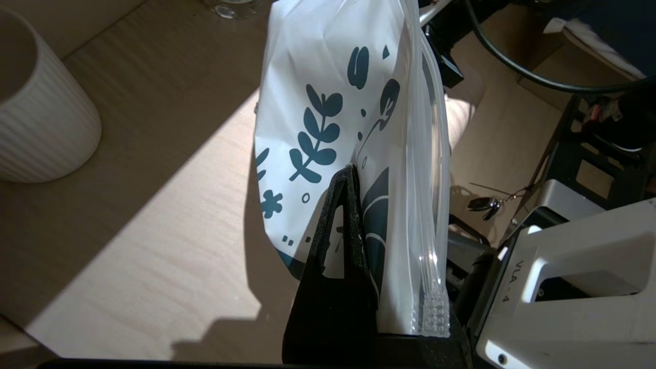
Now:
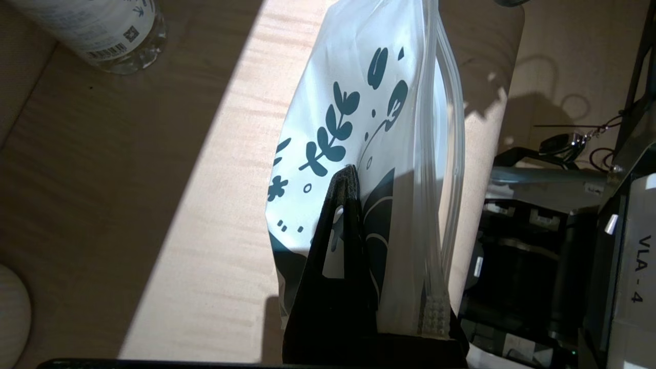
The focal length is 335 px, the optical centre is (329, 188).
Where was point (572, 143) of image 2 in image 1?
[490, 204]
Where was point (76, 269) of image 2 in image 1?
[142, 126]
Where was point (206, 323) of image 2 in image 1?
[230, 193]
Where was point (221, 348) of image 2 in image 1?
[236, 213]
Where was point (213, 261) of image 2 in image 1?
[249, 156]
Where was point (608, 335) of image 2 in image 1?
[482, 325]
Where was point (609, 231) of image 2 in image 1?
[500, 258]
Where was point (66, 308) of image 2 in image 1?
[125, 149]
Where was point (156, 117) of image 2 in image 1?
[236, 51]
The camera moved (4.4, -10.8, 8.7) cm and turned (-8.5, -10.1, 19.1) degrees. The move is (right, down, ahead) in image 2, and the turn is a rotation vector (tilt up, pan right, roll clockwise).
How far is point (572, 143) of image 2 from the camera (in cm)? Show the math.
In image 1: (490, 204)
Lens distortion: small
With the camera's turn undone = (490, 204) rotated by (8.5, 10.1, -19.1) degrees = (560, 83)
Disparity in y = 83 - 143 = -60 px
Pixels from centre = 83 - 188 = -105 px
Depth = (focal length · move down - pixels from centre · move ahead) / disparity = (335 · (-10.8) - (-105) · 8.7) / (-60) = (-3618 - (-913.5)) / (-60) = -2704.5 / (-60) = 45.1 cm
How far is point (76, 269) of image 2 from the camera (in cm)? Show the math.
In image 1: (142, 126)
Lens distortion: small
With the camera's turn undone = (142, 126) rotated by (8.5, 10.1, -19.1) degrees = (192, 134)
Disparity in y = 134 - 269 = -135 px
Pixels from centre = 134 - 188 = -54 px
Depth = (focal length · move down - pixels from centre · move ahead) / disparity = (335 · (-10.8) - (-54) · 8.7) / (-135) = (-3618 - (-469.8)) / (-135) = -3148.2 / (-135) = 23.3 cm
